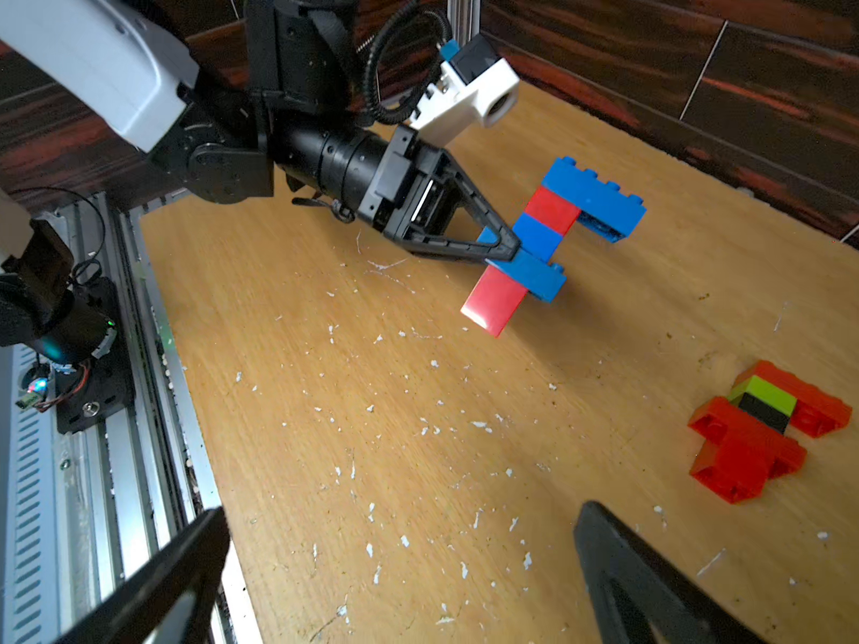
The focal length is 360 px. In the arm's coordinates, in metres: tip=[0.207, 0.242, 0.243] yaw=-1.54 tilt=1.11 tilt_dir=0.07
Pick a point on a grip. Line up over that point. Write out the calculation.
Grip: pixel (507, 251)
Going straight down, the gripper lands at: (417, 582)
Gap right in the picture ≈ 0.070 m
Gap up in the picture ≈ 0.164 m
Picture right, in the arm's axes = (cos(yaw), sin(yaw)) = (cos(-1.54), sin(-1.54)) = (0.031, -1.000)
Picture up, in the arm's axes = (-sin(yaw), cos(yaw)) = (1.000, 0.031)
Move = gap right * picture right + gap up * picture up = 0.070 * (0.031, -1.000) + 0.164 * (1.000, 0.031) = (0.166, -0.065) m
Goal = tip + move = (0.207, 0.242) + (0.166, -0.065) = (0.373, 0.177) m
Distance to move = sqrt(0.166^2 + (-0.065)^2) = 0.178 m
Lined up to begin with (within 0.02 m)? 0.178 >= 0.02, so no
